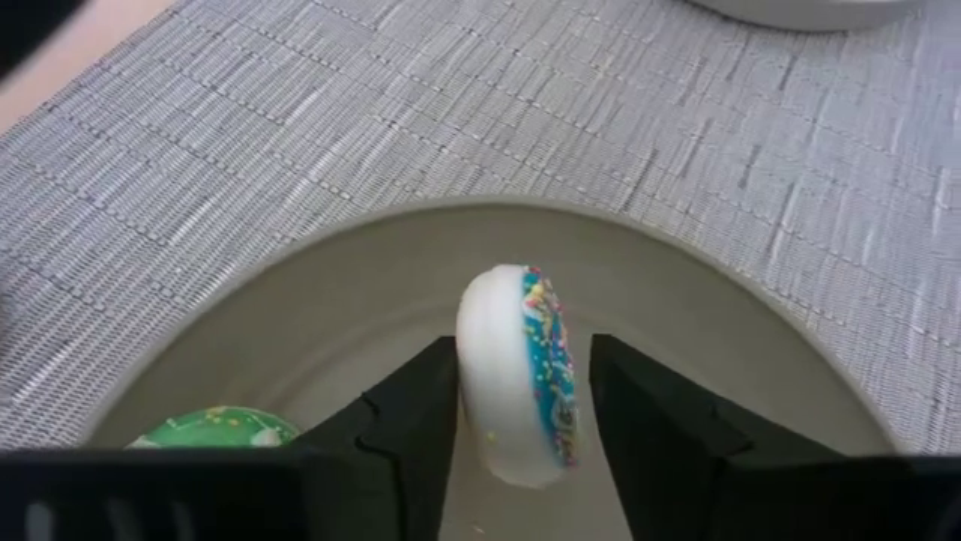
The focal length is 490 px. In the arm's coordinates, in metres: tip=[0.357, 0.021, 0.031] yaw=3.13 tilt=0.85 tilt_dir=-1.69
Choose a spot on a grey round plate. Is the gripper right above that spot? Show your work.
Grey round plate: pixel (706, 325)
Spot straight below the gripper: (529, 360)
Offset right in the picture ~ 0.054 m
Offset up in the picture ~ 0.017 m
Picture right, in the arm's axes = (cos(yaw), sin(yaw)) = (cos(3.13), sin(3.13)) = (-1.000, 0.012)
Picture up, in the arm's axes = (-sin(yaw), cos(yaw)) = (-0.012, -1.000)
Move = offset right * picture right + offset up * picture up = 0.054 * (-1.000, 0.012) + 0.017 * (-0.012, -1.000) = (-0.054, -0.016) m
New position = tip + move = (0.357, 0.021) + (-0.054, -0.016) = (0.303, 0.005) m
Length of the move = sqrt((-0.054)**2 + (-0.016)**2) = 0.056 m
Lined up (within 0.02 m)? 0.056 >= 0.02, so no
